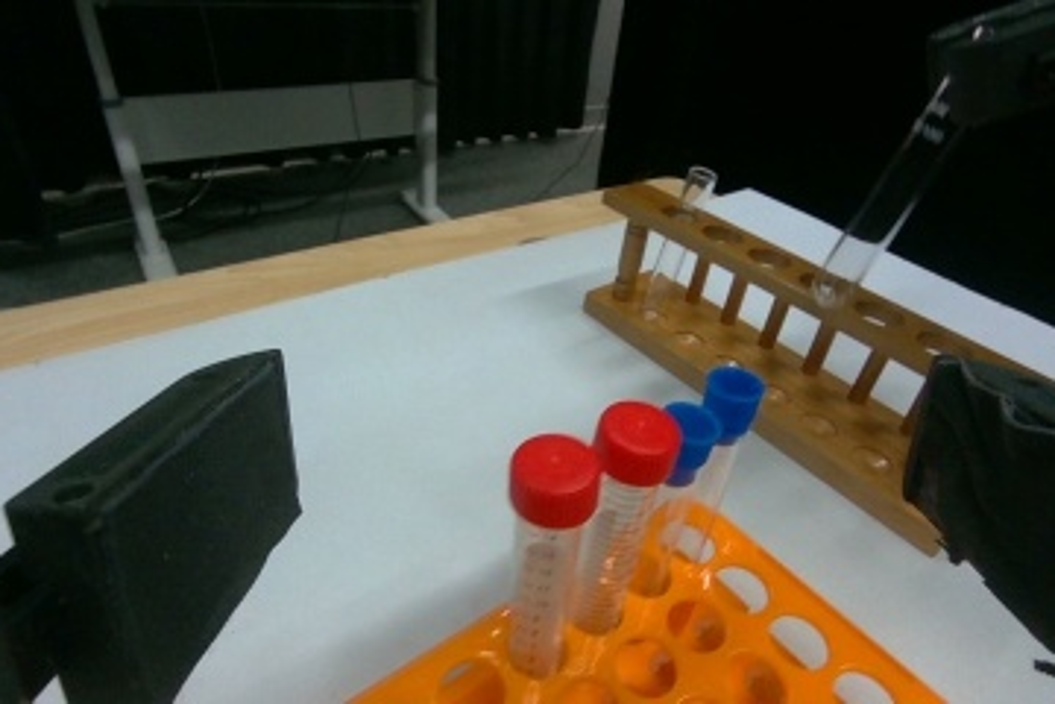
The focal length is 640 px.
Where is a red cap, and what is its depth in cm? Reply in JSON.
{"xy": [555, 467], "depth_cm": 14.0}
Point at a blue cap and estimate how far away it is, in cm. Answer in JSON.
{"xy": [734, 388], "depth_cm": 18.0}
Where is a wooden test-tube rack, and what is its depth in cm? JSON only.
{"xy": [824, 420], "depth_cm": 33.4}
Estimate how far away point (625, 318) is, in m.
0.40
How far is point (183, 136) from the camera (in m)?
1.49
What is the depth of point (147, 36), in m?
1.56
